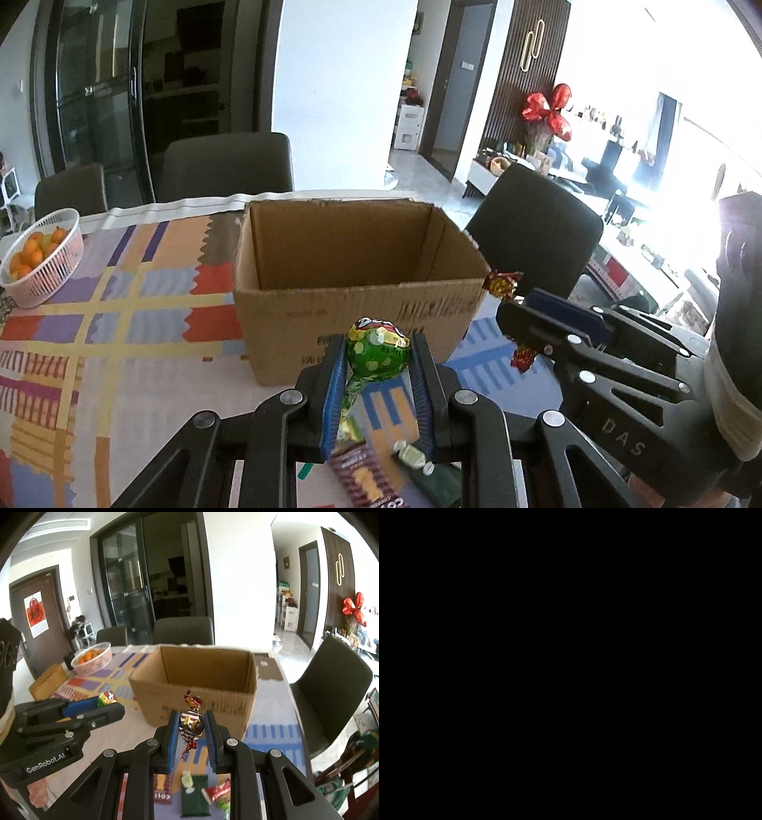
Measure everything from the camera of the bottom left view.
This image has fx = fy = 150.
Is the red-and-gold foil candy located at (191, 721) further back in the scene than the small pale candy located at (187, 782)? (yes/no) No.
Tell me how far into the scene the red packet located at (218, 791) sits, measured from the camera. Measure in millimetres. 186 mm, roughly.
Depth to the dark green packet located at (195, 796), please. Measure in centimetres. Looks like 19.0 cm.
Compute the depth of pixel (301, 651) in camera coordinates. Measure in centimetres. Close to 201.3 cm.
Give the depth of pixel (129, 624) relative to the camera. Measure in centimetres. Its depth is about 178.4 cm.
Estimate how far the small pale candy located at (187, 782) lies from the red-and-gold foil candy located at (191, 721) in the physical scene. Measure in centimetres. Roughly 18.2 cm.
